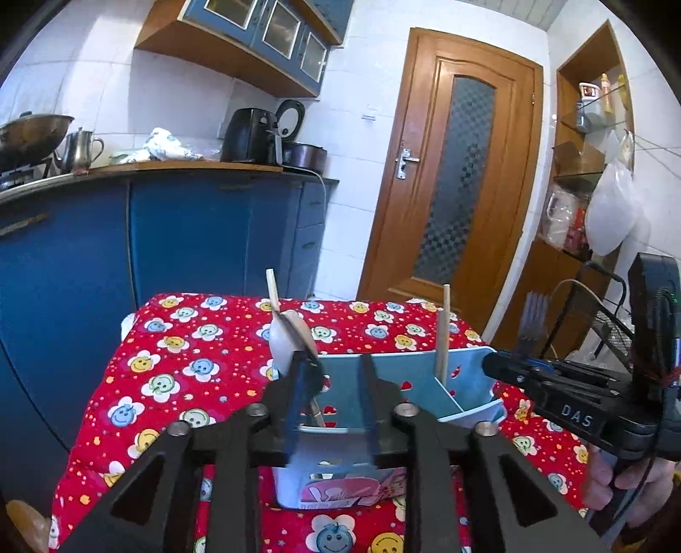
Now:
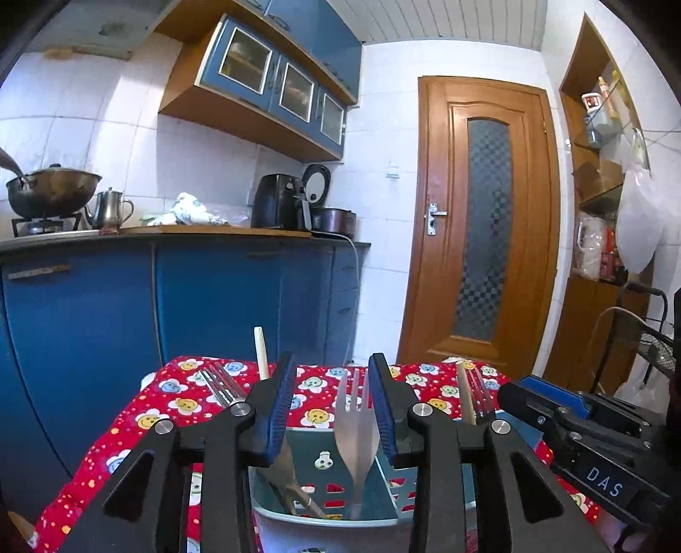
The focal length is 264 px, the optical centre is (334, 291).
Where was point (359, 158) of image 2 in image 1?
[336, 97]
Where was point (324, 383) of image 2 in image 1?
[300, 315]
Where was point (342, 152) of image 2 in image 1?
[319, 89]
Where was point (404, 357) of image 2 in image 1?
[364, 292]
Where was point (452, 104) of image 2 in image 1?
[441, 59]
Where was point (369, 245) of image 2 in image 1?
[337, 182]
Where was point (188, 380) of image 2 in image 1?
[172, 317]
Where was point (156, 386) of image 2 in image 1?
[142, 327]
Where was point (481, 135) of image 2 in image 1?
[465, 92]
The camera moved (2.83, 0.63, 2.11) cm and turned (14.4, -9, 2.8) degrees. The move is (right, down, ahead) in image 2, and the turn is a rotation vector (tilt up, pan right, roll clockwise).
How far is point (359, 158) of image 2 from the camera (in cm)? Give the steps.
Same point in image 1: (336, 97)
Lens distortion: too large to triangulate
Estimated depth ≈ 149.9 cm
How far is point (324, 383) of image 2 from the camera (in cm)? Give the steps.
Same point in image 1: (300, 315)
Lens distortion: small
Corrected for the turn = (300, 315) rotated by (-14.4, 9, -2.8) degrees = (344, 385)
Parallax in x = 344 − 324 = 20 px
Pixels from centre = 344 − 334 = 10 px
Depth = (focal length × move right − pixels from centre × move ahead) ÷ parallax = (264 × 2.83 − 10 × 2.11) ÷ 20 = (747.12 − 21.1) ÷ 20 = 726.02 ÷ 20 = 36.3 cm
